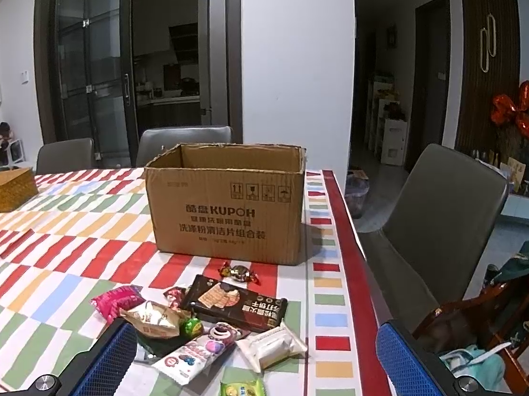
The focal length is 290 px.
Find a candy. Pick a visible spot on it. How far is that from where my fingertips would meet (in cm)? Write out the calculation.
Where the fingertips would meet: pixel (259, 314), depth ≈ 12.9 cm
Candy: pixel (237, 271), depth ≈ 40.9 cm
Ahead = object depth − fingertip depth = 40.9 − 12.9 = 28.0 cm
Right of the fingertips ≈ -2.8 cm
Down from the fingertips ≈ 1.8 cm
Straight-line distance = √(ahead² + right² + down²) = √(28.0² + (-2.8)² + 1.8²) = 28.2 cm
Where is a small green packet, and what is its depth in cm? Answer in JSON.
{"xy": [234, 393], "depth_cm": 24.6}
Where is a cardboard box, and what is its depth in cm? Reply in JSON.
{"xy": [219, 201], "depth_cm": 40.5}
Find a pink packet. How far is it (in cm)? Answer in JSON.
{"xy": [124, 297], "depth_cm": 34.0}
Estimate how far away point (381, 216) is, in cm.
222.1
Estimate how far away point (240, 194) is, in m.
0.394
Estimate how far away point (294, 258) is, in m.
0.436
